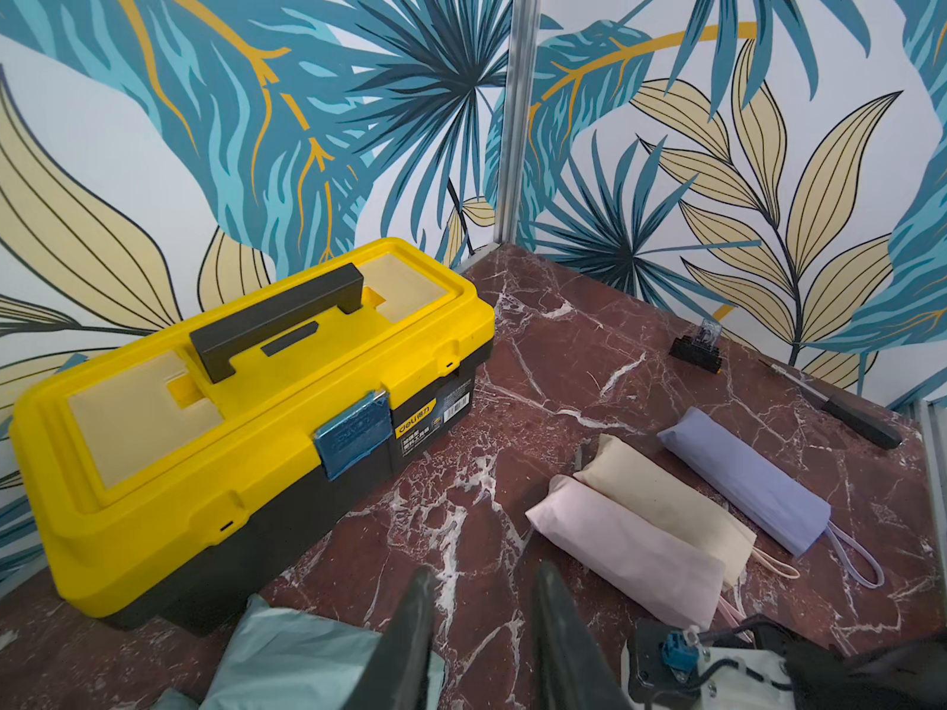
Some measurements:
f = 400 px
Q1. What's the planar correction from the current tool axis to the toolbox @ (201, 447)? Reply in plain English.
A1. You'd move 7.2 in left and 3.1 in down.

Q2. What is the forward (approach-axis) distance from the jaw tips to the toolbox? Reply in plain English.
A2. 5.6 in.

